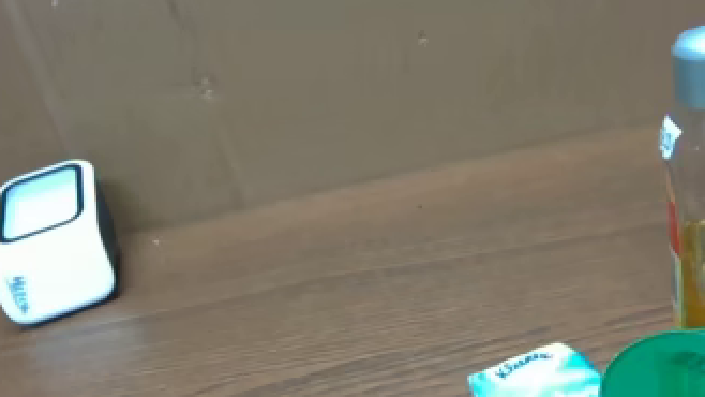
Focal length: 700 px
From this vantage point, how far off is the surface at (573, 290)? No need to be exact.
0.42 m.
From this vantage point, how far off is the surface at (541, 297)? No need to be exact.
0.42 m.
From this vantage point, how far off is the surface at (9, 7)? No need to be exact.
0.59 m.
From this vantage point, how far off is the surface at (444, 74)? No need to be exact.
0.59 m.
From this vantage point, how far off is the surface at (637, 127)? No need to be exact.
0.60 m.
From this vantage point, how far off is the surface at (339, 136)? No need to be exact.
0.62 m.
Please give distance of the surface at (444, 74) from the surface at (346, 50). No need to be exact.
0.09 m.
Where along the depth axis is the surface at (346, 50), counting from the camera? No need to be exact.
0.59 m.
